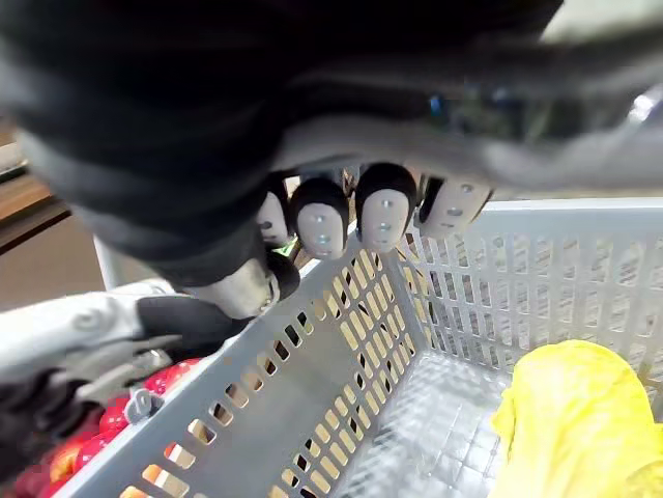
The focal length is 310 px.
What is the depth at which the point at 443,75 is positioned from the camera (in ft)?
0.20

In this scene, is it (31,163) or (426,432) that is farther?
(426,432)

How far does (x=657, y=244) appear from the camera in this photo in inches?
7.38

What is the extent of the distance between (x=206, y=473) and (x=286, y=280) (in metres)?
0.18

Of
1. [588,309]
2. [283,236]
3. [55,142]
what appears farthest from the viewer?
[588,309]

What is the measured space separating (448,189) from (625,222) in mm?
186

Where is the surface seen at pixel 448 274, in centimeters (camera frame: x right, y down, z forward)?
(11.8, 1.2, 29.4)

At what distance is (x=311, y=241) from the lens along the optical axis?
10.2 centimetres

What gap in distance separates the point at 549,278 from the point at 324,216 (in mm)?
230

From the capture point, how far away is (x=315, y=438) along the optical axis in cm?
27.4

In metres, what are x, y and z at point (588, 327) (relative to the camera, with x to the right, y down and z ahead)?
(0.207, 0.051, 0.242)

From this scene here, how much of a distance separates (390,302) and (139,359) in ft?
0.83

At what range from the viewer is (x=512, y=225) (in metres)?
0.23

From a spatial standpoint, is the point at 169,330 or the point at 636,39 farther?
the point at 169,330

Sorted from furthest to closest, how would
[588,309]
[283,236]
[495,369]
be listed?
[495,369], [588,309], [283,236]

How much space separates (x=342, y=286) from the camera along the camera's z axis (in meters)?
0.29

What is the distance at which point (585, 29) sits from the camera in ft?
0.25

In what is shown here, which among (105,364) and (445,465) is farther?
(445,465)

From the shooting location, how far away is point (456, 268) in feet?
0.93

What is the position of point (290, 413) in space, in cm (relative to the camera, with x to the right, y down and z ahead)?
(-2.7, 12.4, 25.6)

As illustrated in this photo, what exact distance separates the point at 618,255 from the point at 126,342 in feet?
0.94

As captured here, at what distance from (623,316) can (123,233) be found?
0.31 meters

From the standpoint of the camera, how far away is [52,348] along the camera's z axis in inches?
4.41
